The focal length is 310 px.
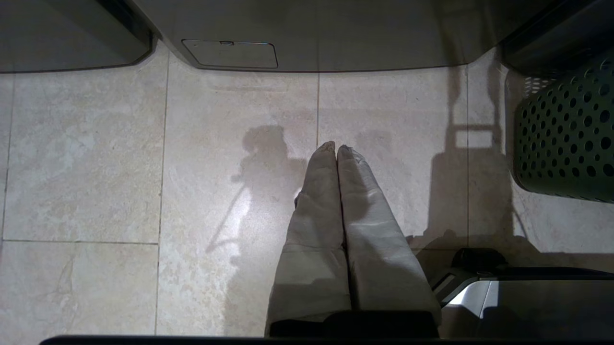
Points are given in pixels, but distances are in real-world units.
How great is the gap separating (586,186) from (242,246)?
0.62 metres

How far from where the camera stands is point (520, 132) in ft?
2.16

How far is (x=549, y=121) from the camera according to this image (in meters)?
0.56

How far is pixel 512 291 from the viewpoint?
427 mm

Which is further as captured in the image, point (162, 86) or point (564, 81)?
point (162, 86)

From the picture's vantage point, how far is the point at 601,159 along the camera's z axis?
0.45 m

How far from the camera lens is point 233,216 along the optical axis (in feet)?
2.22

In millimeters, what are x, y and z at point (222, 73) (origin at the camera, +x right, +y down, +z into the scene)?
(-185, -222, 693)

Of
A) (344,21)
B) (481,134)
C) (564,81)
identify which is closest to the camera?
(344,21)

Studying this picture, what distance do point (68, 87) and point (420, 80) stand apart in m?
0.77

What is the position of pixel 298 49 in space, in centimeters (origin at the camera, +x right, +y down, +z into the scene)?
(-1.5, -22.4, 56.8)

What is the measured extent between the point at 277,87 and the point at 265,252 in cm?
35.8

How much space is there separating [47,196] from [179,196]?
0.944 feet

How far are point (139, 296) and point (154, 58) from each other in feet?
1.70

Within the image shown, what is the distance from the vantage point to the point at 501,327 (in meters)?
0.43

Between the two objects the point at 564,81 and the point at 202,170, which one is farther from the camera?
the point at 202,170

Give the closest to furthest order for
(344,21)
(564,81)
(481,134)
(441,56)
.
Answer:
(344,21), (564,81), (441,56), (481,134)

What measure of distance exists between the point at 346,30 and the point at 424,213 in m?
0.40

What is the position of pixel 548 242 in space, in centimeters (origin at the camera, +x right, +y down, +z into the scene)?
(52.1, 14.9, 67.2)

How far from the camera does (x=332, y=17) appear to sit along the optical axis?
0.47m

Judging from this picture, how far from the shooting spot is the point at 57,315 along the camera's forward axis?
67.3 centimetres

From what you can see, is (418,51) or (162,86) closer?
(418,51)

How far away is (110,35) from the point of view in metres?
0.56
